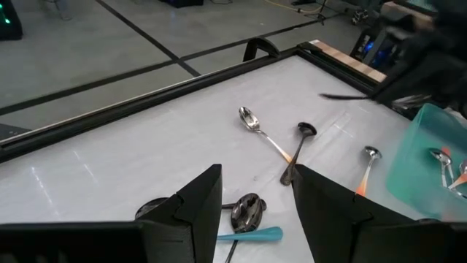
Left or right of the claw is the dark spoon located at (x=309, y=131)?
right
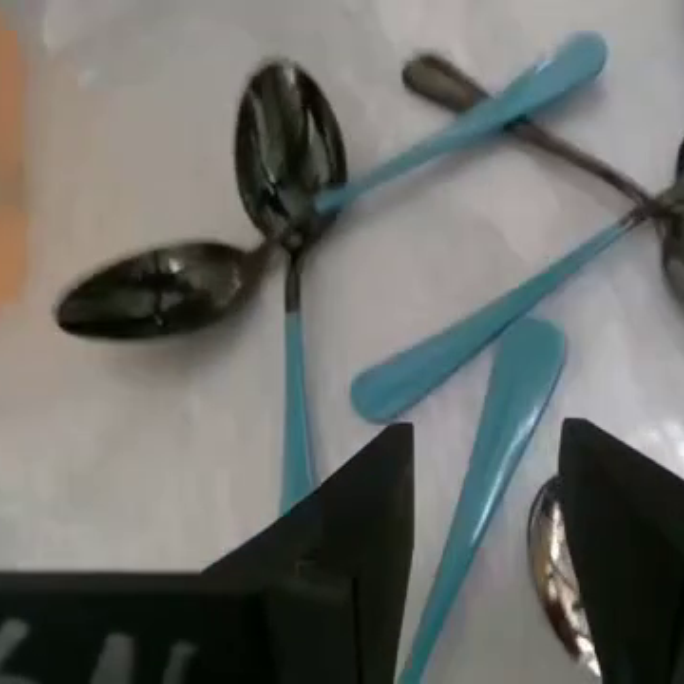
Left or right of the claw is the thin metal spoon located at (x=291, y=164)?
left
